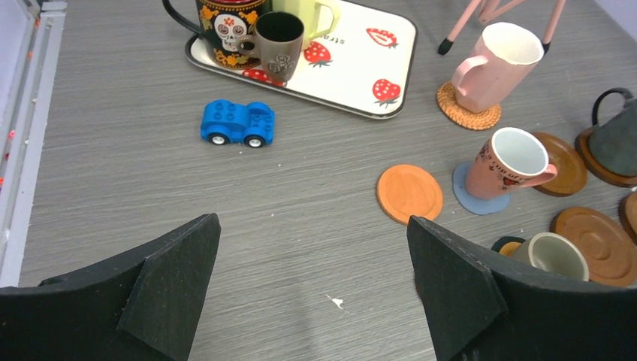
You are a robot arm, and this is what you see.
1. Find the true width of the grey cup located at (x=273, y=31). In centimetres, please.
7.4 centimetres
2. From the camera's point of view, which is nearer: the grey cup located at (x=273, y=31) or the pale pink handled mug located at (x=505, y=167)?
the pale pink handled mug
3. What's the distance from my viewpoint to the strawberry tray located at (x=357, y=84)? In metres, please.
0.524 metres
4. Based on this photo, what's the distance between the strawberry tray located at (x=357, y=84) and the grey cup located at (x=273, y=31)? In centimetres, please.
15.3 centimetres
